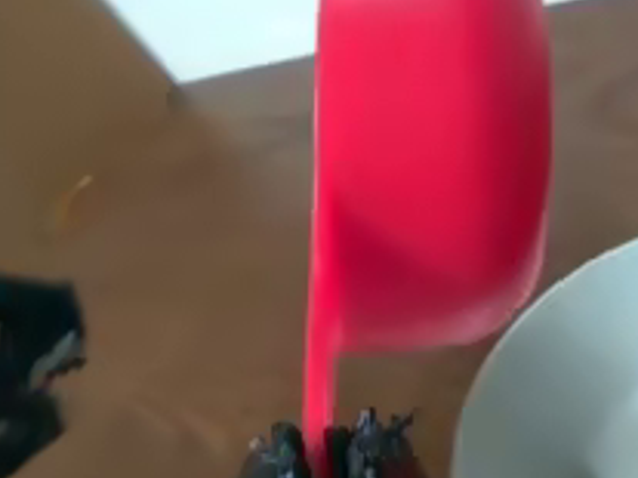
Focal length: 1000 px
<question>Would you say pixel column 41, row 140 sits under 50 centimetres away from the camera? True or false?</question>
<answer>false</answer>
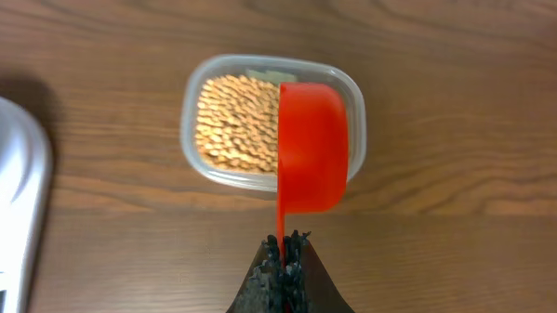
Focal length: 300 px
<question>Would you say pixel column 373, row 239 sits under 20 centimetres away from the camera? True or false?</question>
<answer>false</answer>
